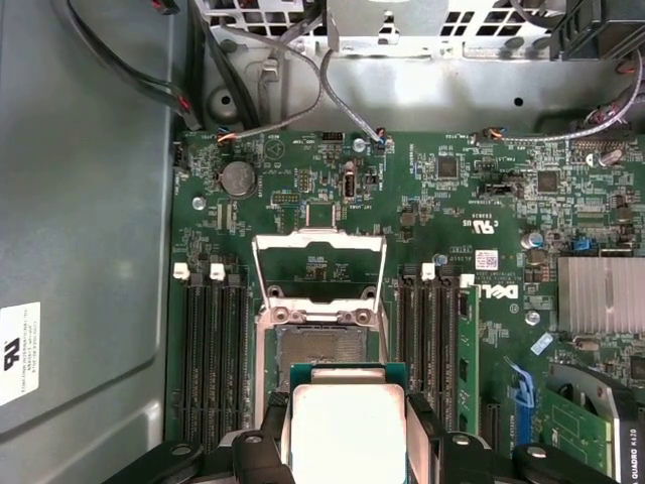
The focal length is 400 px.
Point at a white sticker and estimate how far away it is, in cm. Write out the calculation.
Position in the image: (18, 320)
Edges: (20, 306), (20, 396)
Apparent span = 396 − 306 = 90 px
Actual span ≈ 3.0 cm
Distance = focal length × actual span ÷ apparent span = 400 × 3.0 ÷ 90 = 13.3 cm
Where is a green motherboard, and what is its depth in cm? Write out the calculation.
Position in the image: (489, 212)
Edges: (170, 291), (559, 301)
Apparent span = √((559 − 170)² + (301 − 291)²) = 389 px
Actual span ≈ 22.5 cm
Distance = focal length × actual span ÷ apparent span = 400 × 22.5 ÷ 389 = 23.1 cm
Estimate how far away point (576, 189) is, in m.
0.23
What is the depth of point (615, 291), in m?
0.22
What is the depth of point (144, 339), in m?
0.21
